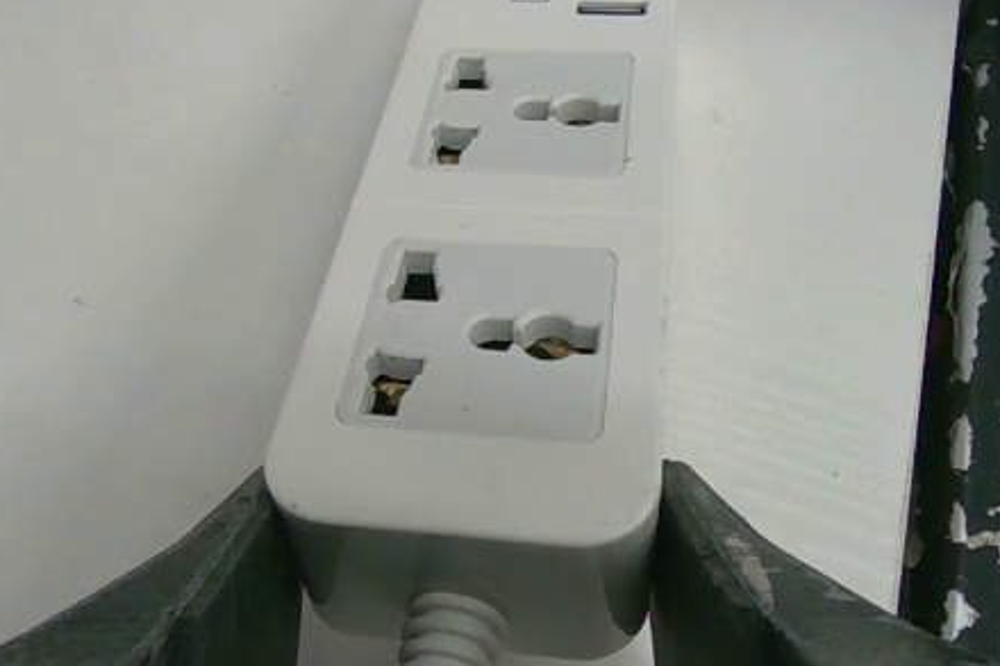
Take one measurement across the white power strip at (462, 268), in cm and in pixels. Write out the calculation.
True span ≈ 4.7 cm
Edge pixels: (332, 263), (663, 278)
Span in pixels = sqrt((663 - 332)^2 + (278 - 263)^2) = 331 px
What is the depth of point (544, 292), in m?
0.135
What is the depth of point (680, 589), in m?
0.119
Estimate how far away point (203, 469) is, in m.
0.175
